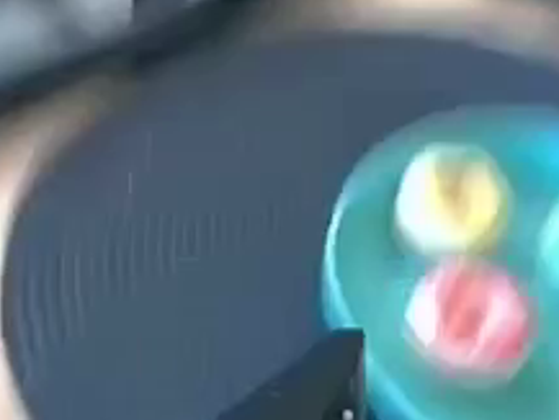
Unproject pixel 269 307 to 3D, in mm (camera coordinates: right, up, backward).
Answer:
(-3, -40, -345)

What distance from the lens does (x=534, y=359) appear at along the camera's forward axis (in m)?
0.333

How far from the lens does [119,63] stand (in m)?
0.461

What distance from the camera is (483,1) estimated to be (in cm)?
57.5

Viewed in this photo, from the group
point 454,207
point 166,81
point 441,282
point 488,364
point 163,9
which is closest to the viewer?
point 488,364

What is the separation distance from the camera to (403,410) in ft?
0.952

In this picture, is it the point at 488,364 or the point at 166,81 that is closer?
the point at 488,364

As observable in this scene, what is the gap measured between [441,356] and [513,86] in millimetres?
242

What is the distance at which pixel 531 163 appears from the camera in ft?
1.348

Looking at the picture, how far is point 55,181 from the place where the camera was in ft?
1.278

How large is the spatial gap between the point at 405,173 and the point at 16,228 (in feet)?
0.554

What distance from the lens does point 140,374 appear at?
316mm

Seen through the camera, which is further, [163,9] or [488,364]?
[163,9]

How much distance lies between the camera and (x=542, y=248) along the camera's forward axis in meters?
0.379

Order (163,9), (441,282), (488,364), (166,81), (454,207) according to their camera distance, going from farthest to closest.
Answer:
(163,9) → (166,81) → (454,207) → (441,282) → (488,364)

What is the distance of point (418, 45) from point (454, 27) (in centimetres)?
4.1

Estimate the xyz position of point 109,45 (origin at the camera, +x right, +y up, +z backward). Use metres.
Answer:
(-0.085, 0.085, -0.458)

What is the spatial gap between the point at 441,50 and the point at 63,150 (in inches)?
9.39

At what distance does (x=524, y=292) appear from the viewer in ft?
1.179

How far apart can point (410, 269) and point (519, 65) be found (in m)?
0.214

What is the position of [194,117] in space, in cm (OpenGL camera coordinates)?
(-4.0, 4.6, -43.5)

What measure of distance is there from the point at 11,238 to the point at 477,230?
19.6cm
